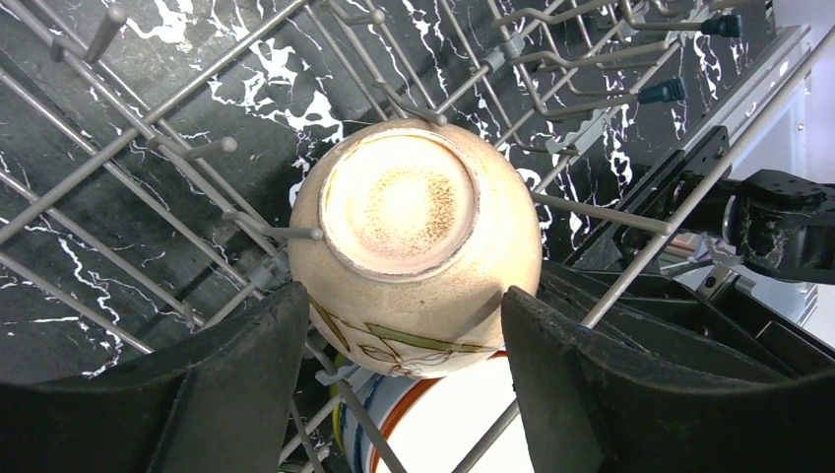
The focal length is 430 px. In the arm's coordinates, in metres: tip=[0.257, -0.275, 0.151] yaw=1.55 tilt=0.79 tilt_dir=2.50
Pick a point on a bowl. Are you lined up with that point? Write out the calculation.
Bowl: at (413, 196)
Where the gripper would land if lowered straight down: (403, 291)
Offset right in the picture ≈ 0.009 m
Offset up in the picture ≈ 0.031 m
Picture right, in the arm's axes = (cos(yaw), sin(yaw)) = (cos(1.55), sin(1.55)) = (0.021, 1.000)
Picture up, in the arm's axes = (-sin(yaw), cos(yaw)) = (-1.000, 0.021)
Move = offset right · picture right + offset up · picture up = 0.009 · (0.021, 1.000) + 0.031 · (-1.000, 0.021) = (-0.031, 0.010) m
New position = tip + move = (0.257, -0.275) + (-0.031, 0.010) = (0.226, -0.265) m
Distance to move = √((-0.031)² + 0.010²) = 0.033 m
Lined up (within 0.02 m)? 0.033 ≥ 0.02, so no
